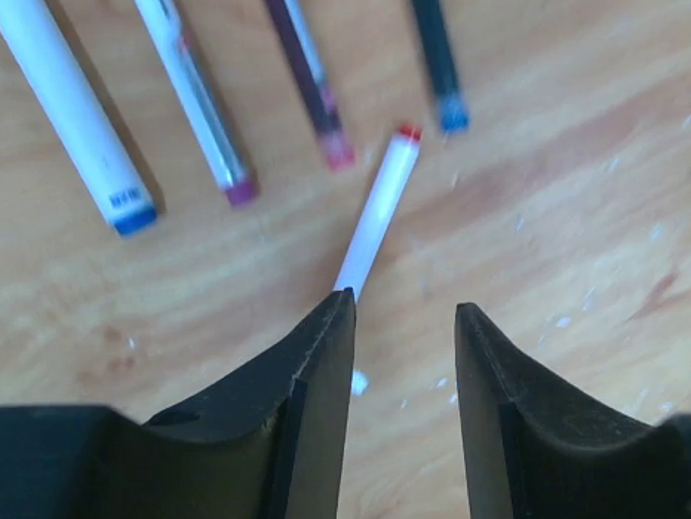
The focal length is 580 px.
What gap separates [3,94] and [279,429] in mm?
173

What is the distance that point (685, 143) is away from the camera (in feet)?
0.614

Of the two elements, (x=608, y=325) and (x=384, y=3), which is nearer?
(x=384, y=3)

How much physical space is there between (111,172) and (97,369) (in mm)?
74

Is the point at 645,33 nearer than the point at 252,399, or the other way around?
the point at 252,399

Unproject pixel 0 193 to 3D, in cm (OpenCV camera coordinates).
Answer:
(-11.3, -2.2, 20.1)

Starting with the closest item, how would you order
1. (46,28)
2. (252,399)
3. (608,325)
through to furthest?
1. (252,399)
2. (46,28)
3. (608,325)

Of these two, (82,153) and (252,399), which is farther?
(82,153)

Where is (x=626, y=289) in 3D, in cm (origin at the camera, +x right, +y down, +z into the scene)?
(10.1, 1.1, 20.0)

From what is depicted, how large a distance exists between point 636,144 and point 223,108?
0.140 metres

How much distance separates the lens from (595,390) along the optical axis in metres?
0.209

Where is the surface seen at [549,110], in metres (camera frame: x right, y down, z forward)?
(0.068, -0.050, 0.187)

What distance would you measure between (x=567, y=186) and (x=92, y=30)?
0.163m

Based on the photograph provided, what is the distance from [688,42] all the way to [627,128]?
0.035 m

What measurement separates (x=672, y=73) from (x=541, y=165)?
0.054 meters

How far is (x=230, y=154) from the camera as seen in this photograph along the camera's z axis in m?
0.187

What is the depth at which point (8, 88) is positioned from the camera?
7.61 inches

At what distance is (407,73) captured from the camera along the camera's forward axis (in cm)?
18.6

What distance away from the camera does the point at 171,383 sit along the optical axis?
0.215 meters

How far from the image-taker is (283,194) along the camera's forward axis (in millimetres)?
197

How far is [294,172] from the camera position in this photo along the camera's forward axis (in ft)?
0.641

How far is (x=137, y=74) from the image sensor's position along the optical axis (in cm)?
19.0

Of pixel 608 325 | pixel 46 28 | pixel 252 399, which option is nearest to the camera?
pixel 252 399
